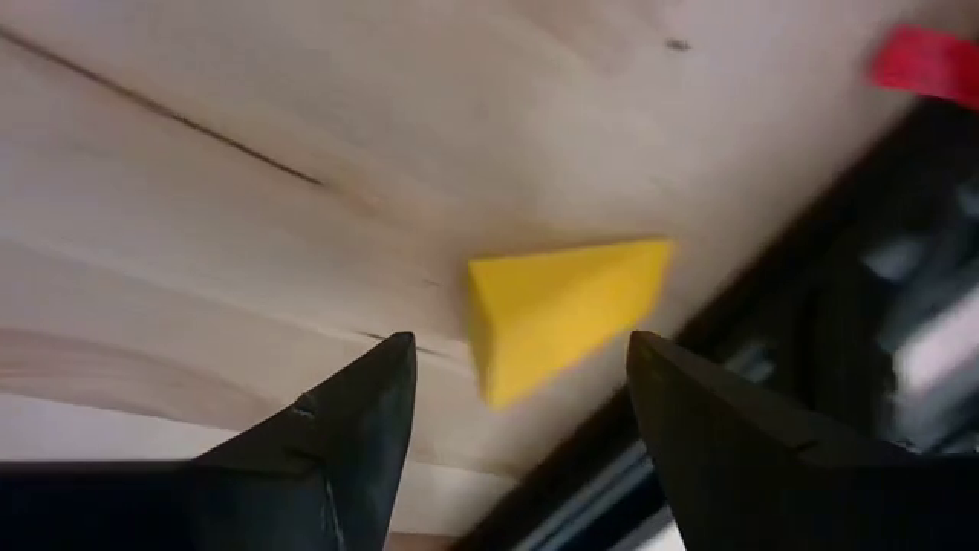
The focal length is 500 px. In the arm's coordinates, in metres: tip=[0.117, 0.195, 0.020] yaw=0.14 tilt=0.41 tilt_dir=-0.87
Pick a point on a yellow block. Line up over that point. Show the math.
Yellow block: at (565, 306)
Going straight down, the gripper lands at: (518, 314)
Offset right in the picture ≈ 0.014 m
Offset up in the picture ≈ -0.005 m
Picture right, in the arm's axes = (cos(yaw), sin(yaw)) = (cos(0.14), sin(0.14)) = (0.990, 0.140)
Picture up, in the arm's axes = (-sin(yaw), cos(yaw)) = (-0.140, 0.990)
Move = offset right × picture right + offset up × picture up = 0.014 × (0.990, 0.140) + (-0.005) × (-0.140, 0.990) = (0.015, -0.003) m
New position = tip + move = (0.117, 0.195) + (0.015, -0.003) = (0.132, 0.192) m
Length of the move = √(0.015² + (-0.003)²) = 0.015 m
Already lined up (within 0.02 m)? 0.015 < 0.02, so yes
